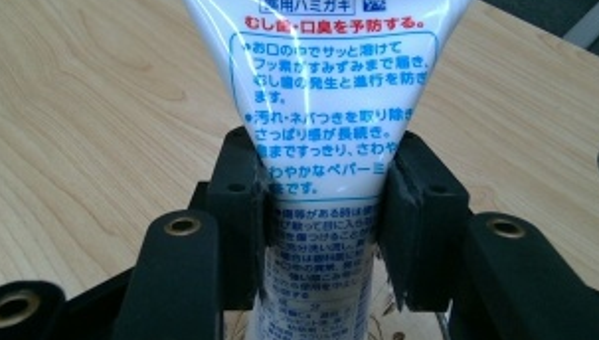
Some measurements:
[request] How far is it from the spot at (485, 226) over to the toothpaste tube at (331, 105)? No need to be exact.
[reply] about 4 cm
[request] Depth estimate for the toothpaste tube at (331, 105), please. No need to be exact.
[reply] about 8 cm
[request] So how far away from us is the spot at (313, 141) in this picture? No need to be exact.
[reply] about 9 cm
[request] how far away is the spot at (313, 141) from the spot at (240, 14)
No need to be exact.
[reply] about 3 cm
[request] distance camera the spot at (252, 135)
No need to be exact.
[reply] about 9 cm
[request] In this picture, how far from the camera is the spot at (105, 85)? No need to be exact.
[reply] about 30 cm
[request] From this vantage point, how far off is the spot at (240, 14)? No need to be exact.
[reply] about 8 cm
